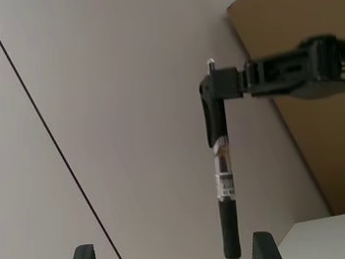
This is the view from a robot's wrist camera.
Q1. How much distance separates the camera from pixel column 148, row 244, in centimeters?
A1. About 61.0 cm.

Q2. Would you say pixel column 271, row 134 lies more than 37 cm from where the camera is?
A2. yep

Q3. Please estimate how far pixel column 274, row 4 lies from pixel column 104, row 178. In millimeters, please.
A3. That's roughly 531 mm.

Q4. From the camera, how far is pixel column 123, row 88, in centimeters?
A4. 67.3 cm.

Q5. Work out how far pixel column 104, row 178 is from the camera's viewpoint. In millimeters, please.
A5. That's 597 mm.

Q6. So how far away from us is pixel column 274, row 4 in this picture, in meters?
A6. Pixel column 274, row 4 sits about 0.837 m away.

